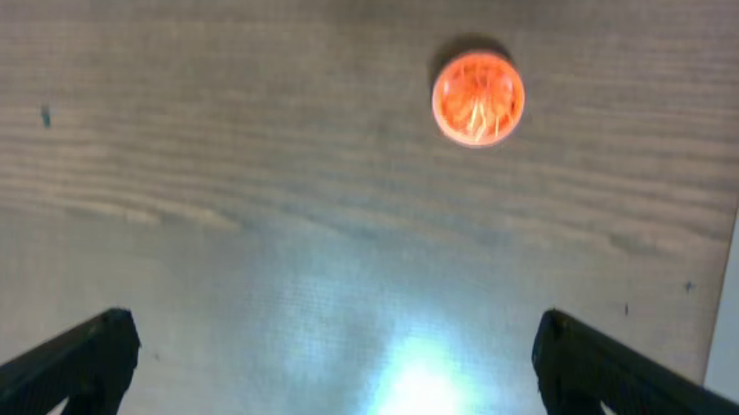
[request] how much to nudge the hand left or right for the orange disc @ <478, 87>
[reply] 87 millimeters to the right.
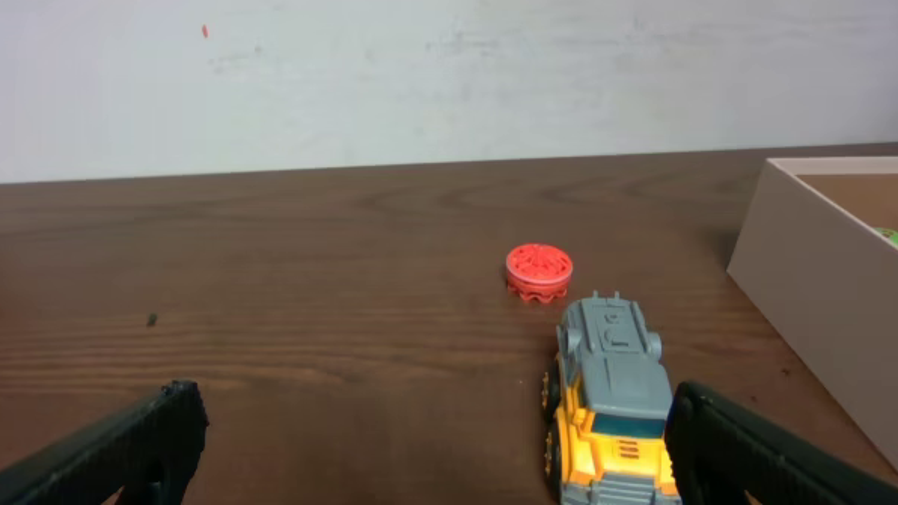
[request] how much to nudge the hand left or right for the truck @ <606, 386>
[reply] 83 millimeters to the right.
